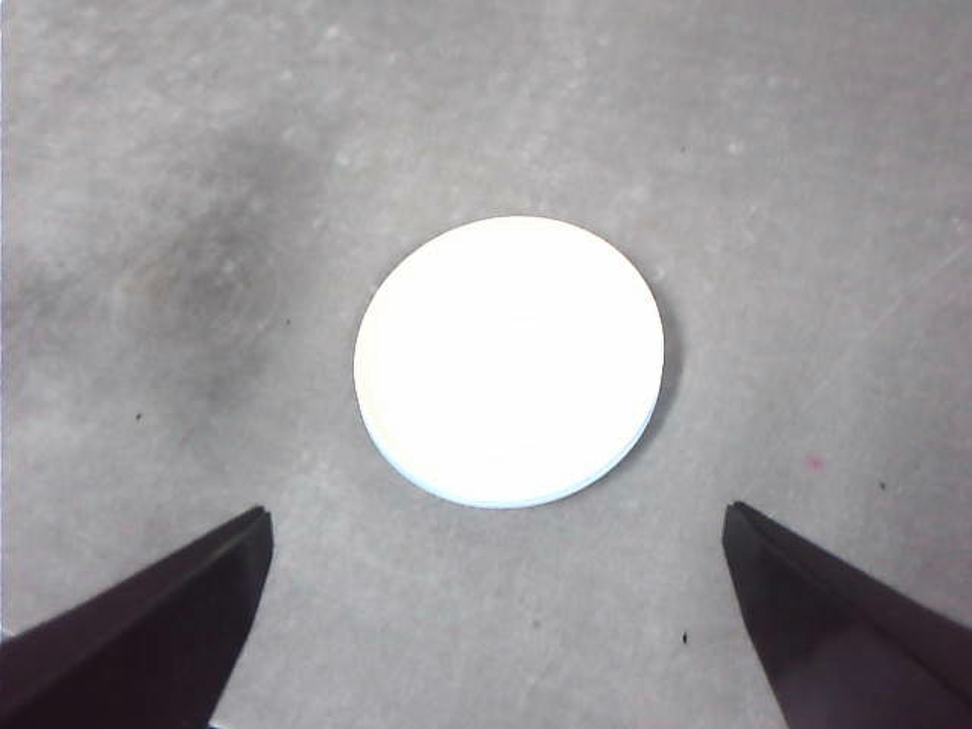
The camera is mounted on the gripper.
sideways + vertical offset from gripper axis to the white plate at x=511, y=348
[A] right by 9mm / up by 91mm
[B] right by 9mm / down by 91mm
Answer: [B] right by 9mm / down by 91mm
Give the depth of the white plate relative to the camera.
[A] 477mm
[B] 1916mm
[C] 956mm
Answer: [A] 477mm
